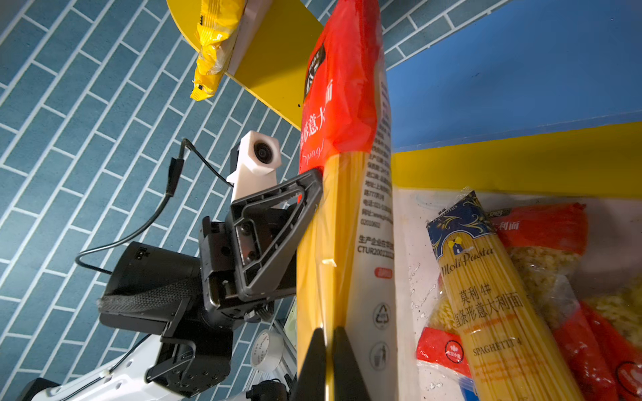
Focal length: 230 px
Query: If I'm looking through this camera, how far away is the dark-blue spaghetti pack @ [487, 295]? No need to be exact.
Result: 25 centimetres.
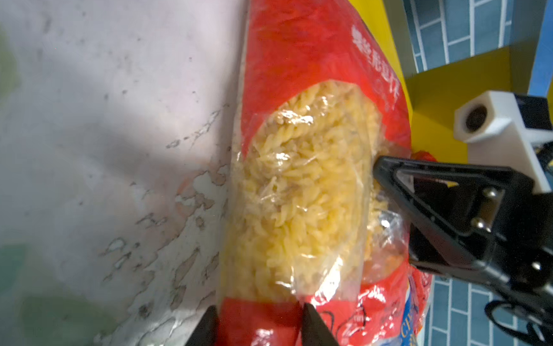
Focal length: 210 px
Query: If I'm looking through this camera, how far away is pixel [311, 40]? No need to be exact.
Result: 11 centimetres.
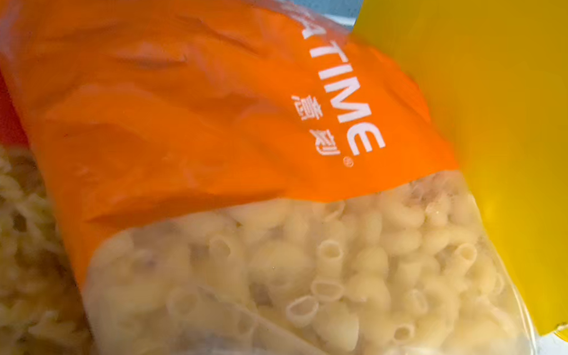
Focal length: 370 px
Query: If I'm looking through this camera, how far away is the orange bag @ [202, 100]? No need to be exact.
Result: 14 centimetres.
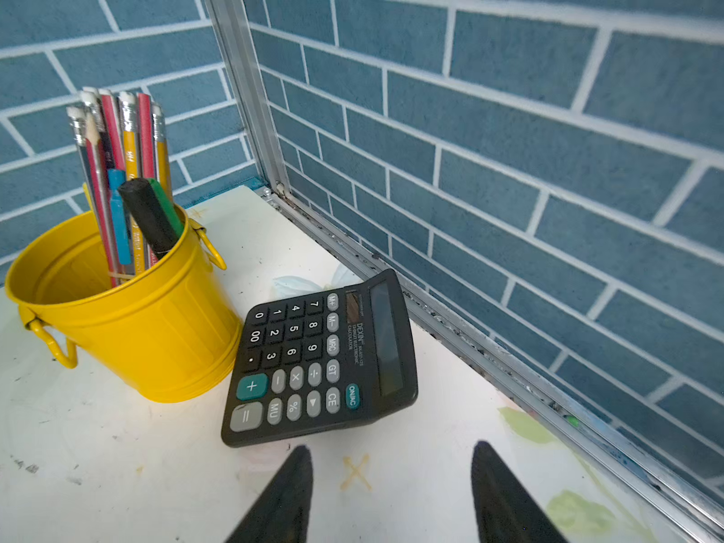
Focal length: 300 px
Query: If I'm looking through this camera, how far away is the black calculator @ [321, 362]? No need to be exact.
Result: 24 centimetres.
